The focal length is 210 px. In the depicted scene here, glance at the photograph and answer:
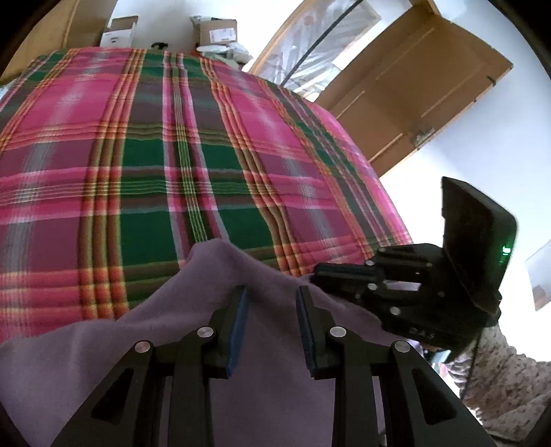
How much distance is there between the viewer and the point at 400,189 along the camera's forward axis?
1.362 m

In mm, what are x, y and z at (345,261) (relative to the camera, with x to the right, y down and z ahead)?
(77, 28, 221)

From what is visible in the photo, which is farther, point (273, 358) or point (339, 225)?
point (339, 225)

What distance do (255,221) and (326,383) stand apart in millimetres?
142

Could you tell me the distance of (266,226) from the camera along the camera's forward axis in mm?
180

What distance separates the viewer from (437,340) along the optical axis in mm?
92

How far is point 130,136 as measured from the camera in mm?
140

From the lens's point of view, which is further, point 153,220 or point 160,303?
point 153,220

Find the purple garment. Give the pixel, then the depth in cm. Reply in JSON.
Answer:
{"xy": [261, 274], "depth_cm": 14.1}

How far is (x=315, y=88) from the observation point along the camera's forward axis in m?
1.602

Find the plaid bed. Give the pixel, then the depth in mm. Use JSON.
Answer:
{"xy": [172, 155], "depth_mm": 158}

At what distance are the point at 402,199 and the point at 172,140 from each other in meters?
1.601

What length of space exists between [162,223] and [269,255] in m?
0.084

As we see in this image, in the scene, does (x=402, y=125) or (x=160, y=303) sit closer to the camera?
(x=160, y=303)

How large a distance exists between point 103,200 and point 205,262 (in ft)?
0.283

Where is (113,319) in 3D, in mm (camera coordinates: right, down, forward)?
(-88, 46, 85)

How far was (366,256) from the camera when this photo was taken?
252 millimetres

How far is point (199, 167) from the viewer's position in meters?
0.169

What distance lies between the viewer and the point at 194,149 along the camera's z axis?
6.90 inches
